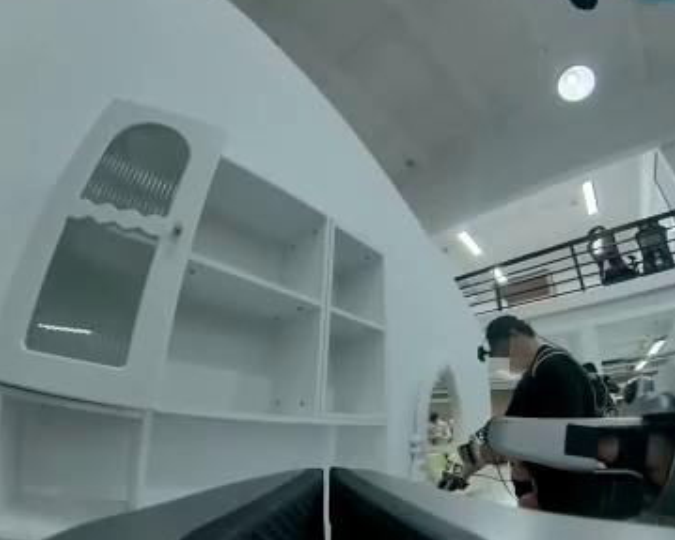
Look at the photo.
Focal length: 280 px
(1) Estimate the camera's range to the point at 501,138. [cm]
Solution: The camera is 458.0 cm from the point at 501,138.
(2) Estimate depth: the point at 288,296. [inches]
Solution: I'd estimate 29.6 in.
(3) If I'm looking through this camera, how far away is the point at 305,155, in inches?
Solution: I'd estimate 57.3 in.
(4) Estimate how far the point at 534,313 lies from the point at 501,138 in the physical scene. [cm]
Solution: Estimated: 303.0 cm.
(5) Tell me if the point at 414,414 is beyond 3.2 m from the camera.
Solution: no
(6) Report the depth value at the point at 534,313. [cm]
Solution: 383.0 cm, roughly.
